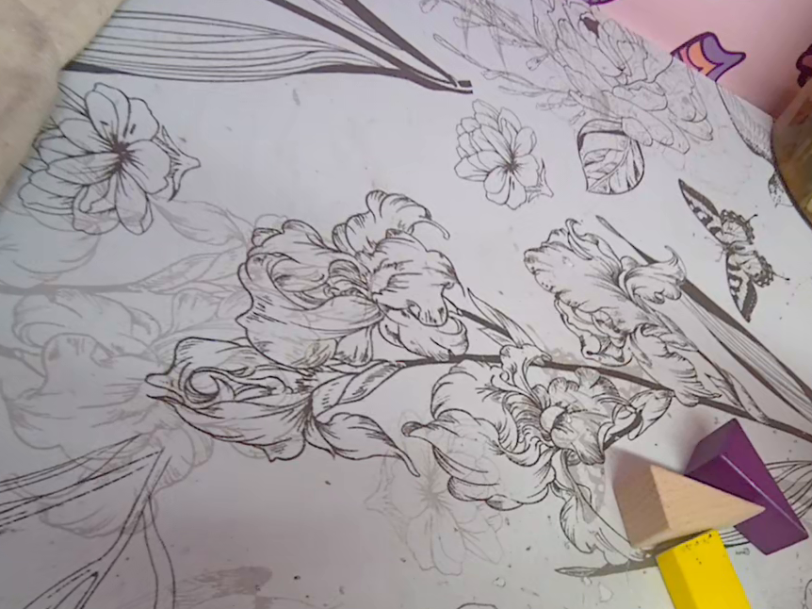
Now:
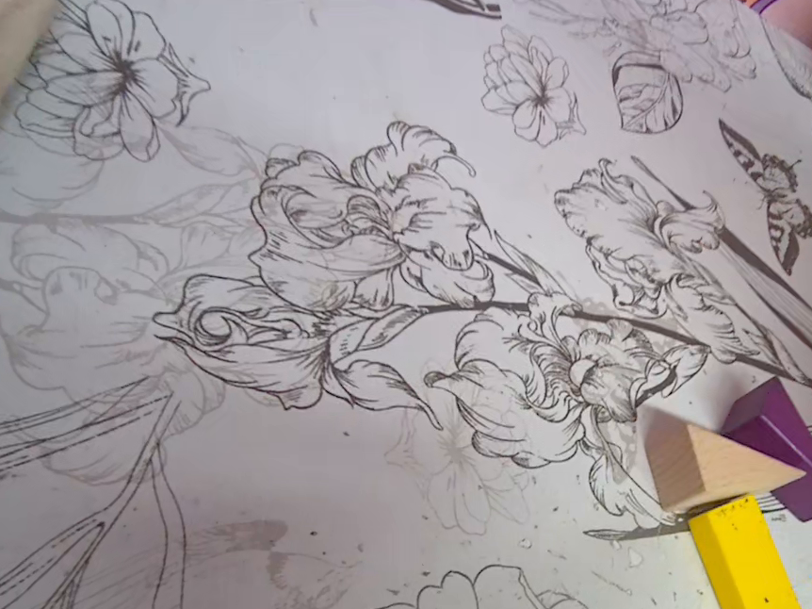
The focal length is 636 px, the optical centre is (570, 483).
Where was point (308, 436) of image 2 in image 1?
[291, 486]
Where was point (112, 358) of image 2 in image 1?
[107, 418]
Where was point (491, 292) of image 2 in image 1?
[464, 346]
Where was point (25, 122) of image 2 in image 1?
[28, 201]
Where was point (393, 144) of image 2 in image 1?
[371, 211]
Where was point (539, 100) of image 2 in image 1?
[508, 166]
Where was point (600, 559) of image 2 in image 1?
[571, 595]
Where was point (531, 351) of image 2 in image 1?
[503, 400]
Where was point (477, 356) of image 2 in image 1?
[452, 406]
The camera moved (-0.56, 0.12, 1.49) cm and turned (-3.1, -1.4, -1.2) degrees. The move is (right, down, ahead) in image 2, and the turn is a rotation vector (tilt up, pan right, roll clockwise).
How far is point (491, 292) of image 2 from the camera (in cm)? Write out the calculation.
Same point in image 1: (464, 346)
Lens distortion: small, but non-square pixels can throw off triangulation
Depth ≈ 26.1 cm
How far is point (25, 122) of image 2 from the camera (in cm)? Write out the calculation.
Same point in image 1: (28, 201)
Lens distortion: small, but non-square pixels can throw off triangulation
Depth ≈ 19.6 cm
